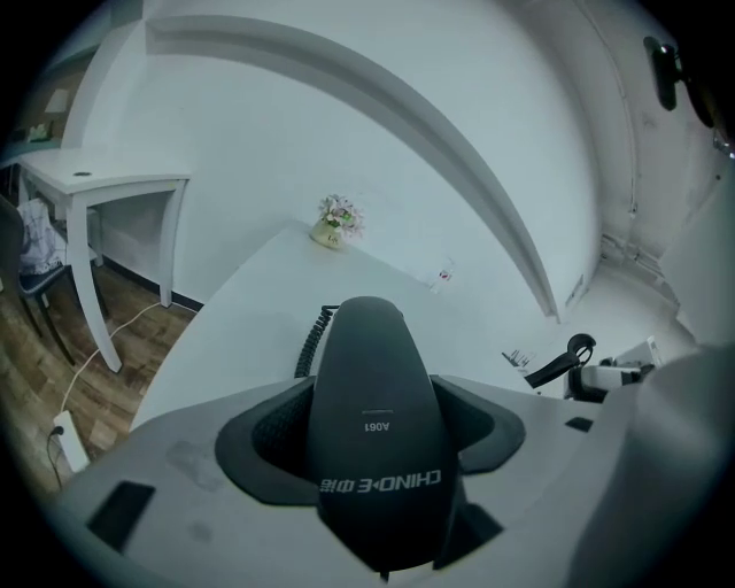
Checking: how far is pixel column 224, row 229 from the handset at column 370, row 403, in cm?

approximately 93.4 centimetres

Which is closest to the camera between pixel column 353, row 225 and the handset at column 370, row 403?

the handset at column 370, row 403

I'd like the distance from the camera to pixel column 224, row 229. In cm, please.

approximately 63.0 centimetres

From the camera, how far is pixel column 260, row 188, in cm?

approximately 60.3 centimetres

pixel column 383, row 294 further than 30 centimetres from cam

yes

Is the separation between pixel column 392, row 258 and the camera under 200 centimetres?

yes

